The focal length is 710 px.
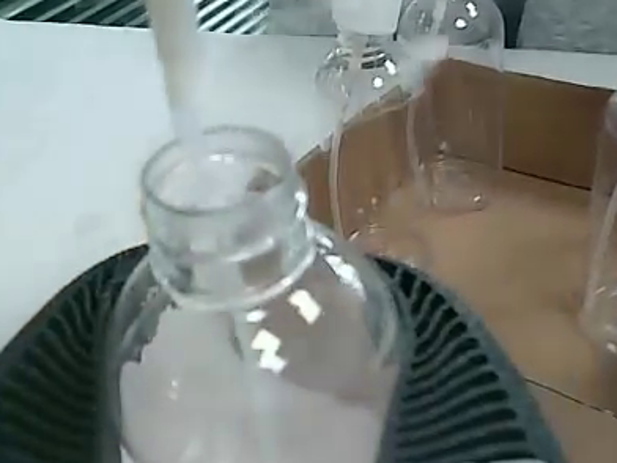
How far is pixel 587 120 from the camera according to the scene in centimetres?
33.0

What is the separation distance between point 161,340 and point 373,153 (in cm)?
22.1

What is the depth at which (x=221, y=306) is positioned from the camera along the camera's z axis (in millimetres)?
100

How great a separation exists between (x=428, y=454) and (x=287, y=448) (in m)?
0.023

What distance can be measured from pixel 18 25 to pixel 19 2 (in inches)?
9.14

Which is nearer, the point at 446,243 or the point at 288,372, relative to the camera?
the point at 288,372

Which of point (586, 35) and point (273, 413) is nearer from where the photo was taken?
point (273, 413)

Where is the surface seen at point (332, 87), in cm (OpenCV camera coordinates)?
(0.9, -5.5, 26.6)

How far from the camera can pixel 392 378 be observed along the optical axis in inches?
4.11

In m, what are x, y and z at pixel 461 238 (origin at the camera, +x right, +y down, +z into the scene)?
(0.070, 0.003, 0.327)

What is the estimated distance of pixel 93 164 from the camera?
16.25 inches

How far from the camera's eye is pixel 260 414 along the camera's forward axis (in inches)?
4.04

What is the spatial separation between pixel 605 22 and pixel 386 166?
0.221 meters

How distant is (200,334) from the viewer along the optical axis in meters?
0.101

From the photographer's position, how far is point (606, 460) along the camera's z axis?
0.188 meters

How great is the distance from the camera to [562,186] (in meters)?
0.356

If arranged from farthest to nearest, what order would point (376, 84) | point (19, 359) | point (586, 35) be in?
point (586, 35)
point (376, 84)
point (19, 359)

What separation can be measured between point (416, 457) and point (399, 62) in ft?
0.664

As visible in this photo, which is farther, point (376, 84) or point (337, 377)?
point (376, 84)

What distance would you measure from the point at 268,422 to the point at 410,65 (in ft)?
0.668

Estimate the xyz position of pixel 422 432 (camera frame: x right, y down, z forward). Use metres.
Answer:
(0.014, 0.025, 0.093)

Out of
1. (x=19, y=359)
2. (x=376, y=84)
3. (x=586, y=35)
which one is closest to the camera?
(x=19, y=359)

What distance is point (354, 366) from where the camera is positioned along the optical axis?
10.4cm
